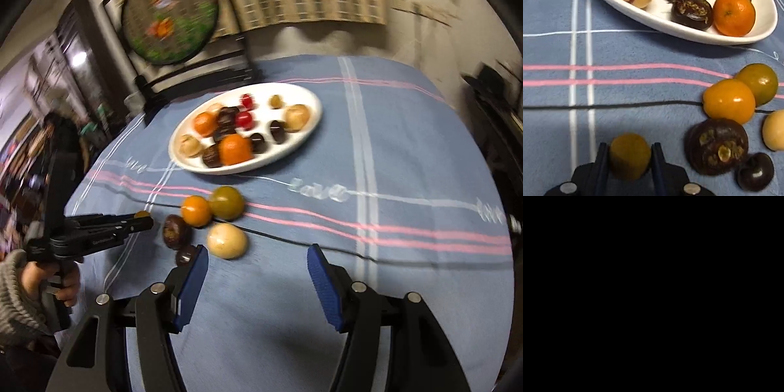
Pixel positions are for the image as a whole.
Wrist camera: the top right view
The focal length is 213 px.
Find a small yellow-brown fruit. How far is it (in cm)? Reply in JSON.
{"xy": [629, 157], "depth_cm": 10.9}
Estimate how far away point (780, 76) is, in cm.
19.5
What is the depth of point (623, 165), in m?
0.109
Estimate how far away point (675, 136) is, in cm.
15.2
